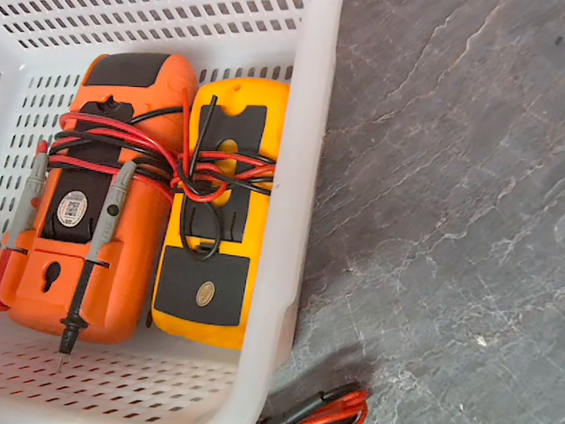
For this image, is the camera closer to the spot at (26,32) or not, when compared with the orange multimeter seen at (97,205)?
No

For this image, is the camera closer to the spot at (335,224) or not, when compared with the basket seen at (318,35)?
No

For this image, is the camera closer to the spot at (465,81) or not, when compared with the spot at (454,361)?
No

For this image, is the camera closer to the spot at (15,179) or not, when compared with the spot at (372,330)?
No

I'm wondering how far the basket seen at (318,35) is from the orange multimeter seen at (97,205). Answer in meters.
The estimated distance from the basket seen at (318,35) to the orange multimeter seen at (97,205) is 0.162 m.

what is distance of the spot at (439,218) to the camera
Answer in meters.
The estimated depth of the spot at (439,218) from the camera is 0.268 m.

